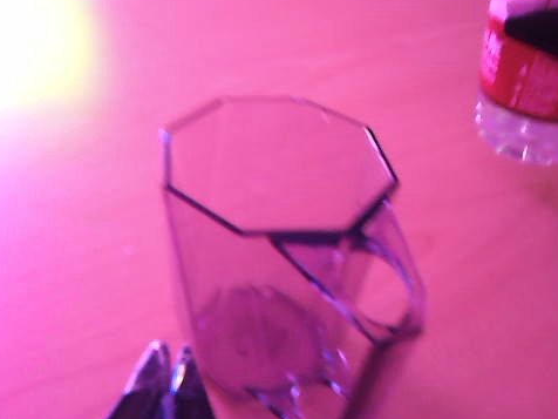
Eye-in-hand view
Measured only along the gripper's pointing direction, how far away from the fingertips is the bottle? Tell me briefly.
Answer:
For the fingertips to be even with the bottle, the arm must advance 206 millimetres.
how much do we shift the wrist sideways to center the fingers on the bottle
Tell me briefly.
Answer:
To line the gripper up with the bottle, it needs to move 177 millimetres right.
